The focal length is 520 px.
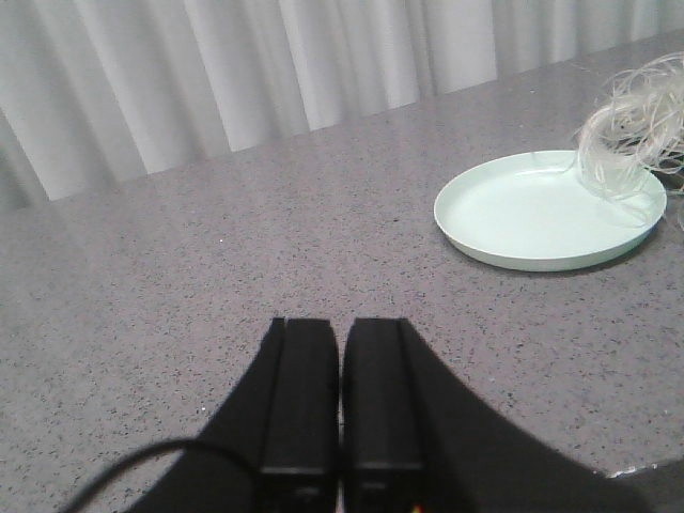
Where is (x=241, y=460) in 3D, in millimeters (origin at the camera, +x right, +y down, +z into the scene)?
(-14, 30, 70)

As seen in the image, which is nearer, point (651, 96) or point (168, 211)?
point (651, 96)

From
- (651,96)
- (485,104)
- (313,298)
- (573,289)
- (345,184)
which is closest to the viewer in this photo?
(573,289)

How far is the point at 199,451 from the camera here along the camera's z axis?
0.071m

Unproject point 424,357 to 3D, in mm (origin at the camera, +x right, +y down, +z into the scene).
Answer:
(15, 23, 96)

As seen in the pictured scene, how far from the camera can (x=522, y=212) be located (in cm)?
47.8

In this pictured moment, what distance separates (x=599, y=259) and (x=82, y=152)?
28.94 inches

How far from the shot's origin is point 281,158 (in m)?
0.752

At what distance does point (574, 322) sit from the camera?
354 mm

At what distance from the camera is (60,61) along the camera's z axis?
746 millimetres

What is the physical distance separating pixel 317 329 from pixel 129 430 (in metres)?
0.314

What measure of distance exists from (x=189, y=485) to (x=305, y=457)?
0.053ft

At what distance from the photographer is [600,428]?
285mm

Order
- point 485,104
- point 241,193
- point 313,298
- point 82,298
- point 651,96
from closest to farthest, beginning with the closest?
point 313,298
point 651,96
point 82,298
point 241,193
point 485,104

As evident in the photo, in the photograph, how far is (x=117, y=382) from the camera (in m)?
0.409

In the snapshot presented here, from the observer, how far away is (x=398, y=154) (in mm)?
667

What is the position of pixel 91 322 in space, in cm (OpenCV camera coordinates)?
(-23.4, 8.3, 49.2)

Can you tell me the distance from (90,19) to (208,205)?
1.003ft

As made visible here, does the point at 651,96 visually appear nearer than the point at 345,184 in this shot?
Yes

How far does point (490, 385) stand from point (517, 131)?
40.3cm

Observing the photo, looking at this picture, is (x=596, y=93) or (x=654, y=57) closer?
(x=596, y=93)

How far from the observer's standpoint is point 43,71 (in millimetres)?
744

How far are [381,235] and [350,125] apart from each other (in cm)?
34.6
